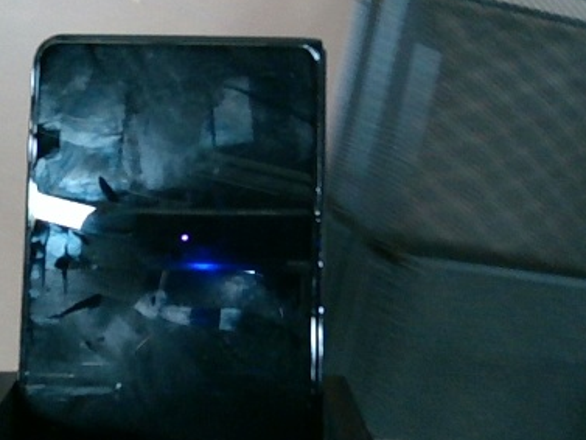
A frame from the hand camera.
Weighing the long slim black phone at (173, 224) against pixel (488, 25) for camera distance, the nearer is the long slim black phone at (173, 224).
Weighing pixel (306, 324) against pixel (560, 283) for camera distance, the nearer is pixel (306, 324).
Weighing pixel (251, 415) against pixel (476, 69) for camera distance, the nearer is pixel (251, 415).
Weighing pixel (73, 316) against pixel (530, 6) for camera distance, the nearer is pixel (73, 316).
